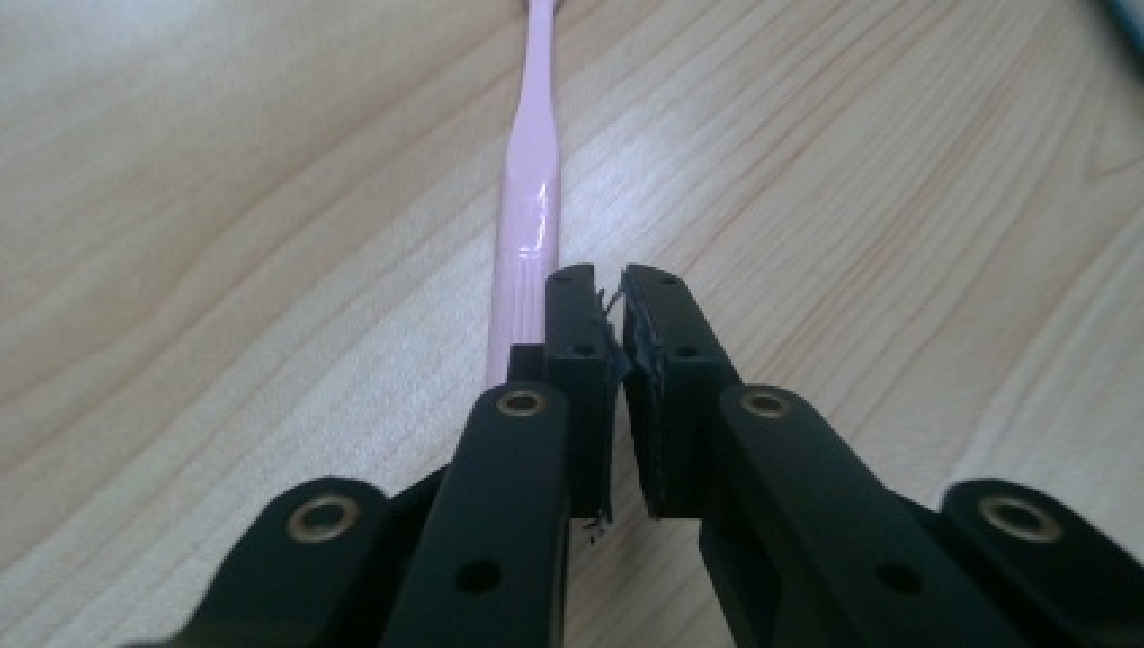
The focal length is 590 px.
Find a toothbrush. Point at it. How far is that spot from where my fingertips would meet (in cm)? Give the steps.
Where the fingertips would meet: at (624, 334), depth ≈ 11.2 cm
Toothbrush: at (530, 190), depth ≈ 13.1 cm
Forward = object depth - fingertip depth = 13.1 - 11.2 = 1.9 cm
Right of the fingertips ≈ -1.9 cm
Down from the fingertips ≈ -3.2 cm
Total distance = √(forward² + right² + down²) = √(1.9² + (-1.9)² + (-3.2)²) = 4.2 cm
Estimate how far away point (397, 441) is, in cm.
11.2
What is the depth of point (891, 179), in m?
0.144
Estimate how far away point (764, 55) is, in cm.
15.2
